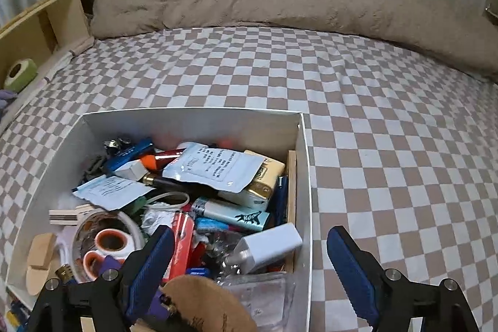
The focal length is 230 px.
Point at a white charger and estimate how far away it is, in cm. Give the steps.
Location: (268, 246)
Opposite edges: (253, 233), (268, 265)
Size in pixels = √((268 − 253)² + (265 − 233)²) = 35 px
Real size ≈ 2.9 cm
Distance = focal length × real size ÷ size in pixels = 230 × 2.9 ÷ 35 = 19.1 cm
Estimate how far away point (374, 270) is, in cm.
7.1
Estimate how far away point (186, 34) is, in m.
0.63
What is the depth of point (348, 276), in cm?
8.1
